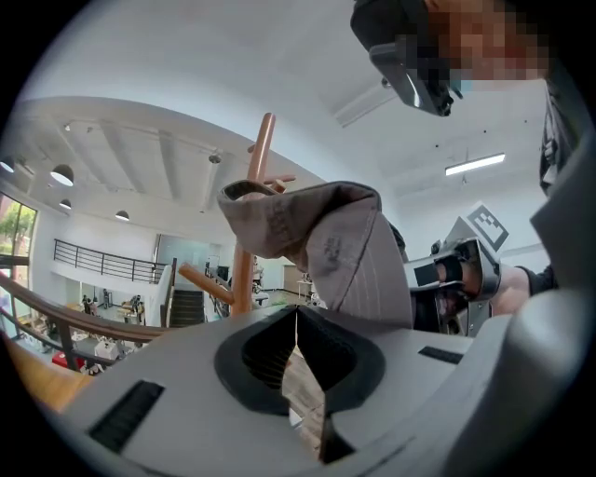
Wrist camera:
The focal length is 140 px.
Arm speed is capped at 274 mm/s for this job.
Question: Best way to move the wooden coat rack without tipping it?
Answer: hold the main pole, keep upright

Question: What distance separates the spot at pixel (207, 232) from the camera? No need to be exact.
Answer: It's roughly 557 cm from the lens.

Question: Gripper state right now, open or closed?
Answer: closed, tips together

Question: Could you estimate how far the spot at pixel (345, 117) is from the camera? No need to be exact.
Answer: It's roughly 165 cm from the lens.

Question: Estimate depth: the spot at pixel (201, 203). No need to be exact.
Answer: Its depth is about 480 cm.

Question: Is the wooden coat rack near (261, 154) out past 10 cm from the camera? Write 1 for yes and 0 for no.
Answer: 1

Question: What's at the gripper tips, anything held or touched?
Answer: It's holding a greyish-brown fabric cap at its tips.

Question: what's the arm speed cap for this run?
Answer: The arm speed cap is 274 mm/s.

